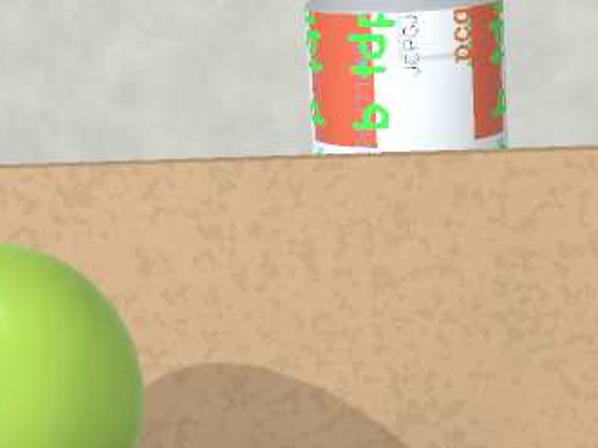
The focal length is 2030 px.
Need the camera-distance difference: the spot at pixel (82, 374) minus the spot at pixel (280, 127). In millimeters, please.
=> -2298 mm
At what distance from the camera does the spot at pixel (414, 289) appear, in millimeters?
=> 582 mm
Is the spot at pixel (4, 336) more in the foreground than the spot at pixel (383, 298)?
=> yes
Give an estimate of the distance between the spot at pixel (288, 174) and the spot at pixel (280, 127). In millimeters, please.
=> 2215 mm
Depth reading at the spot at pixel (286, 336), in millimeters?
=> 590 mm
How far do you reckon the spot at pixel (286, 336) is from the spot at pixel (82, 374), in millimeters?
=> 109 mm
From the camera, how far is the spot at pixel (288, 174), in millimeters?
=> 580 mm
